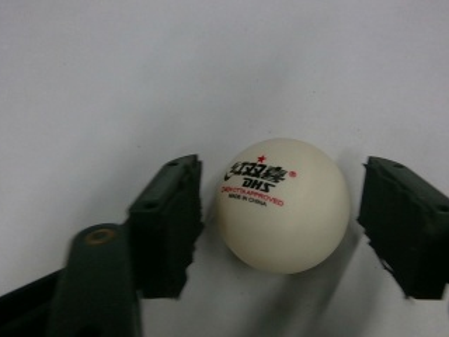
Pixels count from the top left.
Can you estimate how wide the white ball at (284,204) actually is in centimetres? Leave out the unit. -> 3.4
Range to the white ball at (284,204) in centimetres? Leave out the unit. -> 7.5
